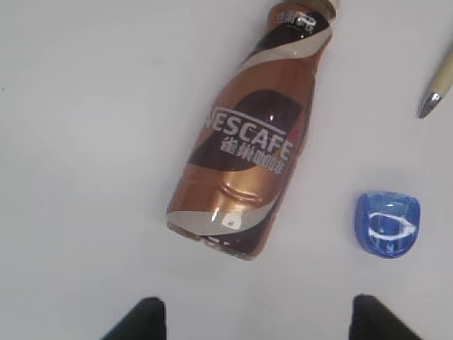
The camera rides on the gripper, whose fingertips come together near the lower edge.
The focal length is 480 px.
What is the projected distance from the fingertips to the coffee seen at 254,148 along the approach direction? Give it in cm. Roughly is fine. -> 14
